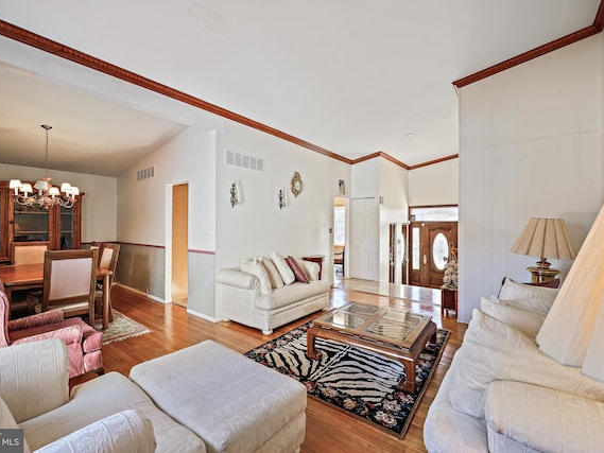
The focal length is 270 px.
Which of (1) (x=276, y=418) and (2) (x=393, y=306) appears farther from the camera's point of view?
(2) (x=393, y=306)

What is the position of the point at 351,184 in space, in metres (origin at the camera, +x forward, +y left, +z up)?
(6.81, -1.21, 1.05)

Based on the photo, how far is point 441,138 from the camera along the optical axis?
17.9 feet

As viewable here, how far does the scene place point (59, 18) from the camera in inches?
79.9

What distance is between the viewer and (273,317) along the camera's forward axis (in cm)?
326

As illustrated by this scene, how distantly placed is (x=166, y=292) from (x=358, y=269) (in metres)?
4.20

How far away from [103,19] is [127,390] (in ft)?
8.71

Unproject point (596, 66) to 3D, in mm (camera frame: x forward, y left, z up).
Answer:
(2774, -2826, 1548)

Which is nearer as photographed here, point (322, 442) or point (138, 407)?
point (138, 407)

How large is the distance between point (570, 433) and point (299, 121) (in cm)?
422

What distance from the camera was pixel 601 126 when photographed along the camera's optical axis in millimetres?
2785

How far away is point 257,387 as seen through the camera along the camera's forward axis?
4.71 feet

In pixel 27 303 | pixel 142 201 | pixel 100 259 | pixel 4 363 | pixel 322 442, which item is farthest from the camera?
pixel 142 201

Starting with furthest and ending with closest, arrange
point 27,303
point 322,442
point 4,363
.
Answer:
point 27,303
point 322,442
point 4,363

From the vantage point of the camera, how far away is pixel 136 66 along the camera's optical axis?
106 inches

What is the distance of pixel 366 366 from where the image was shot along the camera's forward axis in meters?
2.52

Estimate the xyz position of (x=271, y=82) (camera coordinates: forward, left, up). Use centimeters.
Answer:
(315, 37, 167)

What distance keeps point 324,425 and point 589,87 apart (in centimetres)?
393

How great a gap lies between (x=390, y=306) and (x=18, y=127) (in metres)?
5.84

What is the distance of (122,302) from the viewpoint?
14.5 ft

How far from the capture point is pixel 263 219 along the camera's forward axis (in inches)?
177

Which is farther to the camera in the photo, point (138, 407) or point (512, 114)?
point (512, 114)

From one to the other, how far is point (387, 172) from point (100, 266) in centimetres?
596
